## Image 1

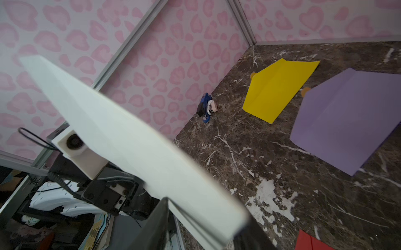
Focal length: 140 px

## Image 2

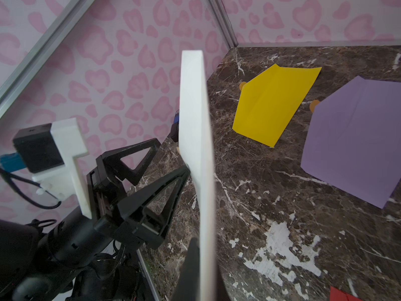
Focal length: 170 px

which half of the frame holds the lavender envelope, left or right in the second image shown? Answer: right
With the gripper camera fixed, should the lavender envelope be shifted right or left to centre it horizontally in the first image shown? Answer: left
